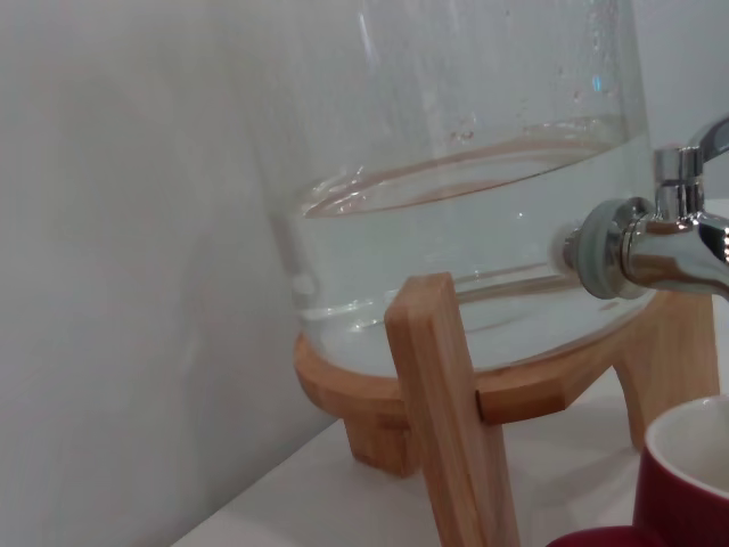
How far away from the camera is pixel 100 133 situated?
1.105ft

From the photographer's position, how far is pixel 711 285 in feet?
0.661

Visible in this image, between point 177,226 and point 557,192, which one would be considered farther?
point 177,226

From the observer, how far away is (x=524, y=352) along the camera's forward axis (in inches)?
9.06

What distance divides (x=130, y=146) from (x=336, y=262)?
159mm

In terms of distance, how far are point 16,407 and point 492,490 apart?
8.58 inches

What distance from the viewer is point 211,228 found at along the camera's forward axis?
389 mm

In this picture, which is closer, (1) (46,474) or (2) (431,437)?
(2) (431,437)

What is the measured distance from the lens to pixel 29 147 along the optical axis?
0.311m

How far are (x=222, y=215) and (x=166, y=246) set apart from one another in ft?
0.132

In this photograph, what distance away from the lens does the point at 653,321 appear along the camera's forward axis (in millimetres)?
258

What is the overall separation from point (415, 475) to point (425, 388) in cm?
18.7

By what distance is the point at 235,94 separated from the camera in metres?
0.396

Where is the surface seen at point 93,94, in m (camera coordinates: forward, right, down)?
(0.333, -0.125, -0.087)

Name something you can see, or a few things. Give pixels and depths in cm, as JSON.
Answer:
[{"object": "faucet", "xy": [655, 244], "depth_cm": 21.0}]

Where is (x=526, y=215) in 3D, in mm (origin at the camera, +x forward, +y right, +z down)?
(226, 55, -20)

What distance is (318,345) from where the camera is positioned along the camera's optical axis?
10.73 inches
